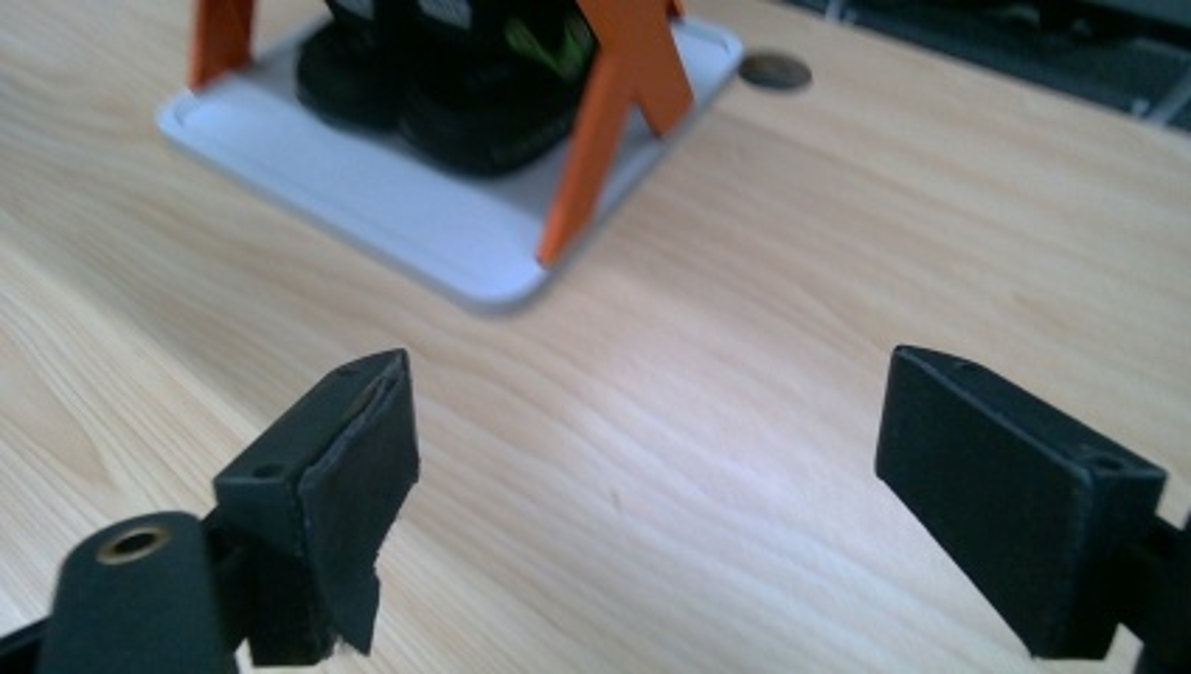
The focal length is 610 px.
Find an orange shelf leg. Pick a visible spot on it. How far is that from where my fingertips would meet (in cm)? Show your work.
Where the fingertips would meet: at (642, 372), depth ≈ 11.2 cm
Orange shelf leg: at (220, 46), depth ≈ 33.7 cm
Forward = object depth - fingertip depth = 33.7 - 11.2 = 22.5 cm
Right of the fingertips ≈ -21.7 cm
Down from the fingertips ≈ -16.8 cm
Straight-line distance = √(forward² + right² + down²) = √(22.5² + (-21.7)² + (-16.8)²) = 35.5 cm
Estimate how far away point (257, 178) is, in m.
0.306
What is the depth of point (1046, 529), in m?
0.067
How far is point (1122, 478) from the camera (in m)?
0.062
